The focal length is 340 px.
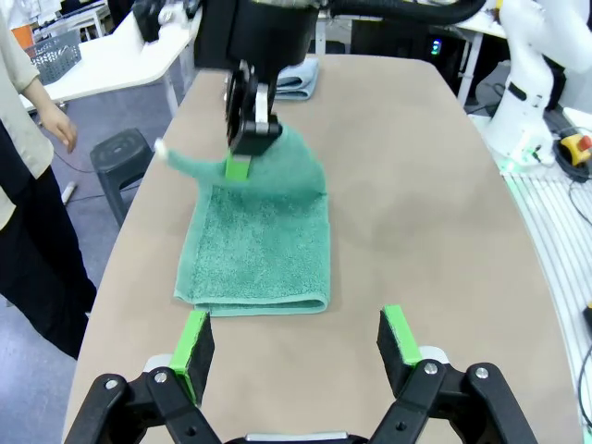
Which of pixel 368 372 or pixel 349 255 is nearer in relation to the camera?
pixel 368 372

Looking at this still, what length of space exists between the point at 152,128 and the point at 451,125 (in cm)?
213.9

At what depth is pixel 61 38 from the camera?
895 millimetres

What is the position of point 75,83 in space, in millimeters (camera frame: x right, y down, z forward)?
(-708, -466, 848)

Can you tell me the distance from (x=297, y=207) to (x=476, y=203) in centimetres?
27.0

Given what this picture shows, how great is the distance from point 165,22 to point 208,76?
575mm

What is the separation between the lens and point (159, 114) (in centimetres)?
229.6

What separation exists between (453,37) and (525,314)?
252.4cm

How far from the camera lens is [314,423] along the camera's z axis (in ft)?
0.936

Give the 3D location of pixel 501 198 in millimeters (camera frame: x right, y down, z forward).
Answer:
(326, -47, 460)

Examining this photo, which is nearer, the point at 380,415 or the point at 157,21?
the point at 157,21

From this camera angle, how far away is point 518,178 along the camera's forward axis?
0.688 m

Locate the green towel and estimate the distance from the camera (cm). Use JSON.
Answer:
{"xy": [260, 251], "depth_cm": 40.7}

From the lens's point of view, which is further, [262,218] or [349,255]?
[262,218]

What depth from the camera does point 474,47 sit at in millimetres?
1517

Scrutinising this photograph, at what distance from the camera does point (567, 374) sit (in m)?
0.281

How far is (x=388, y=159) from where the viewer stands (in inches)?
20.33

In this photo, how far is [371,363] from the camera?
0.321 metres
